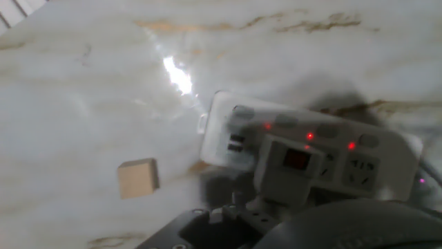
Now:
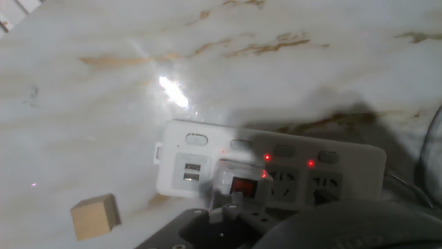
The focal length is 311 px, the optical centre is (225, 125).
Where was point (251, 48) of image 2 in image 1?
[302, 25]
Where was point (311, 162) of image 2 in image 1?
[351, 145]
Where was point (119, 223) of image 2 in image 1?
[159, 186]
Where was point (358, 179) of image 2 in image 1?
[395, 165]
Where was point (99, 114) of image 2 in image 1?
[147, 78]
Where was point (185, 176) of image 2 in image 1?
[229, 147]
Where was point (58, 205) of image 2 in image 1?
[101, 163]
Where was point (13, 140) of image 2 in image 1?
[61, 96]
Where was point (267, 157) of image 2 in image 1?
[310, 135]
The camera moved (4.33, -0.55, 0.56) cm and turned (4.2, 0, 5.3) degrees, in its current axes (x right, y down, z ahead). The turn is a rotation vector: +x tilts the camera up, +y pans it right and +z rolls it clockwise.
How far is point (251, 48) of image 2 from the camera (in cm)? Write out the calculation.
Same point in image 1: (302, 25)
Lens distortion: small
With the camera's turn undone = (302, 25) rotated by (-4.2, 0, -5.3) degrees = (292, 43)
Shift in x = 292 - 251 = 41 px
Pixels from centre = 292 - 225 = 67 px
Depth = (focal length · move right - pixels from centre · move ahead) / shift = (311 · 4.33 - 67 · 0.56) / 41 = (1346.63 - 37.52) / 41 = 1309.11 / 41 = 31.9 cm
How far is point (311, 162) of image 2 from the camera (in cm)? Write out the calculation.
Same point in image 1: (351, 145)
Lens distortion: small
With the camera's turn undone = (351, 145) rotated by (-4.2, 0, -5.3) degrees = (354, 156)
Shift in x = 354 - 311 = 43 px
Pixels from centre = 354 - 225 = 129 px
Depth = (focal length · move right - pixels from centre · move ahead) / shift = (311 · 4.33 - 129 · 0.56) / 43 = (1346.63 - 72.24) / 43 = 1274.39 / 43 = 29.6 cm
